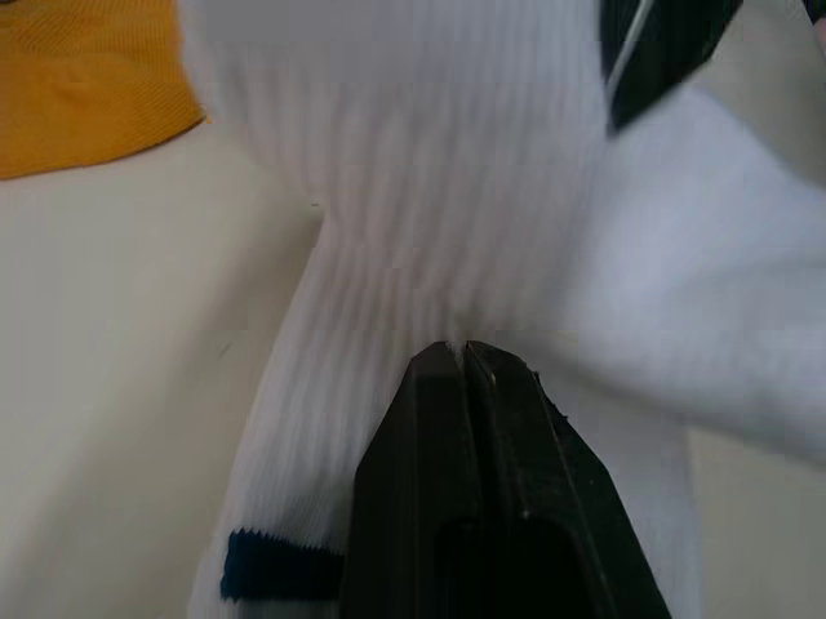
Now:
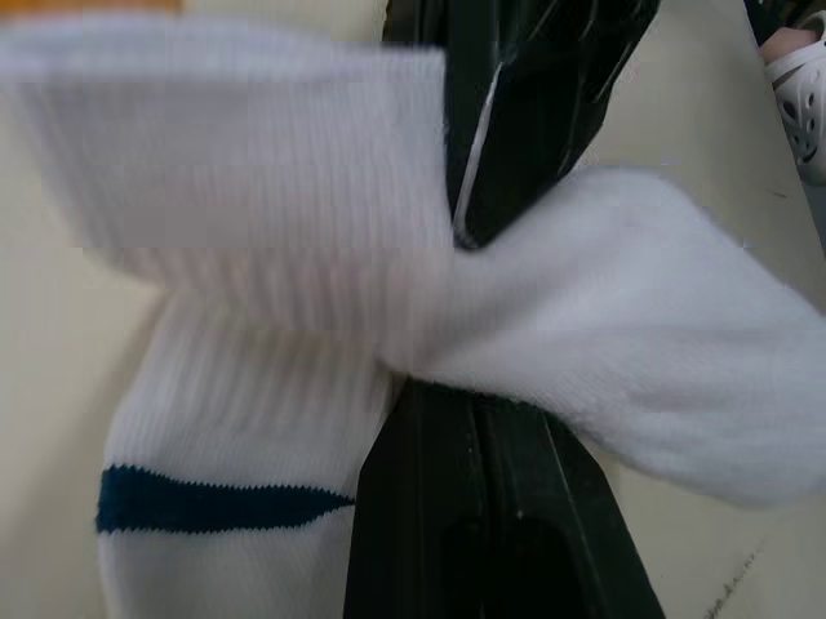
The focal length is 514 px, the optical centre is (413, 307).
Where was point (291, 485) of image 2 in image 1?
out of view
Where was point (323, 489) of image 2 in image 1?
out of view
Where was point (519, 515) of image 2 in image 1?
on the gripper
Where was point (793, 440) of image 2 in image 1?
out of view
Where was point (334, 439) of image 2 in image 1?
out of view
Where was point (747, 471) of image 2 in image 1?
out of view
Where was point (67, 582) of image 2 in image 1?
out of view
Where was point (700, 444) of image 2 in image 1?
out of view
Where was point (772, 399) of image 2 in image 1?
out of view
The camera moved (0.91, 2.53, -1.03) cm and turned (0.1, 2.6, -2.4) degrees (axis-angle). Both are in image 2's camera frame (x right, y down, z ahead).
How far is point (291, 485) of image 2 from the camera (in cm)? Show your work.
Same point in image 1: out of view, so can't triangulate
Depth ≈ 7.5 cm
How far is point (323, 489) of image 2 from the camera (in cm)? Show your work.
Same point in image 1: out of view, so can't triangulate
Depth ≈ 7.6 cm
